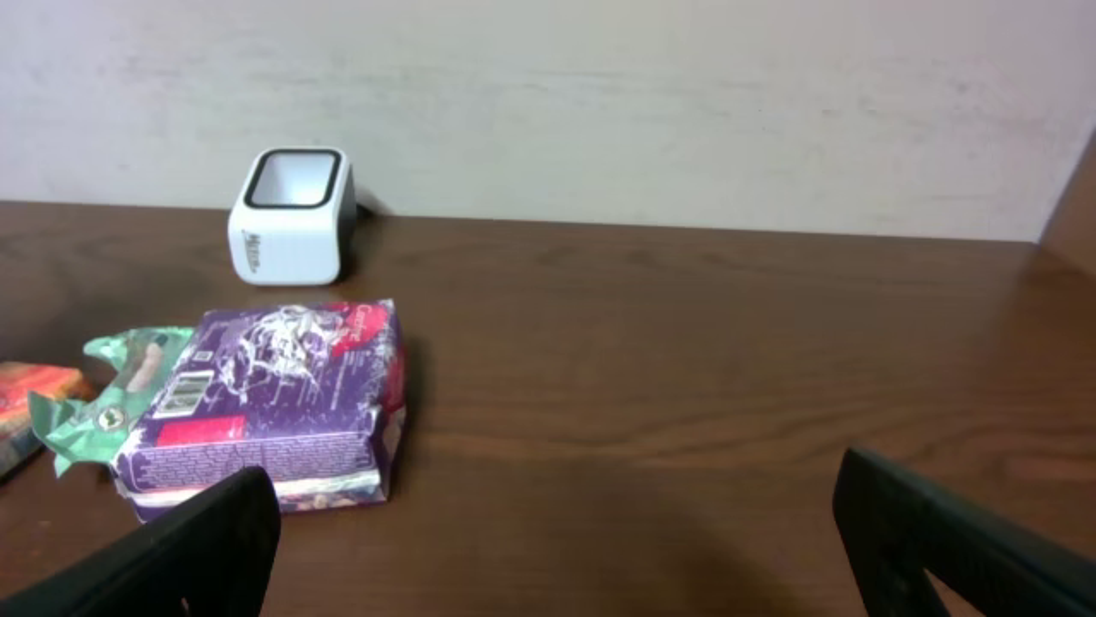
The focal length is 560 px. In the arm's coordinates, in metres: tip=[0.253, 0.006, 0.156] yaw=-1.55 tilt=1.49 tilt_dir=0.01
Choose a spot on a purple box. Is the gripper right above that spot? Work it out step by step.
Purple box: pixel (279, 400)
Spot straight below the gripper: below the image
Gap right in the image ≈ -0.124 m
Gap up in the image ≈ 0.146 m
Image right, in the arm's axes = (cos(yaw), sin(yaw)) = (cos(-1.55), sin(-1.55)) = (0.021, -1.000)
Image up, in the arm's axes = (-sin(yaw), cos(yaw)) = (1.000, 0.021)
Move = gap right × image right + gap up × image up = -0.124 × (0.021, -1.000) + 0.146 × (1.000, 0.021) = (0.143, 0.127) m
Goal = tip + move = (0.253, 0.006) + (0.143, 0.127) = (0.396, 0.133) m
Distance to move = √(0.143² + 0.127²) = 0.191 m
Lined up (within 0.02 m)? 0.191 ≥ 0.02, so no
